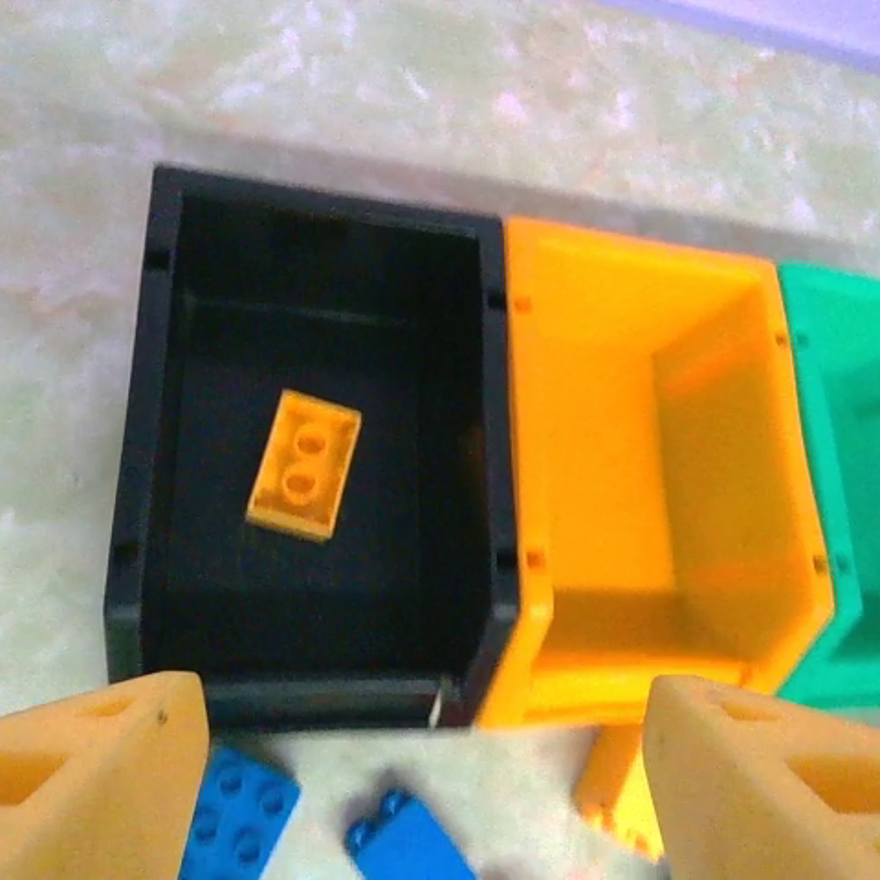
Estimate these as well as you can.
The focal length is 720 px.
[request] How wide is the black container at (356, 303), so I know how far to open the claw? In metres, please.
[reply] 0.118 m
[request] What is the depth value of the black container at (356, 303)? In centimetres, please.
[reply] 30.5 cm
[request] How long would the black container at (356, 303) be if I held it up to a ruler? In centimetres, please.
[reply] 17.8 cm
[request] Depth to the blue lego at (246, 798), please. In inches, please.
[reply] 9.5 in
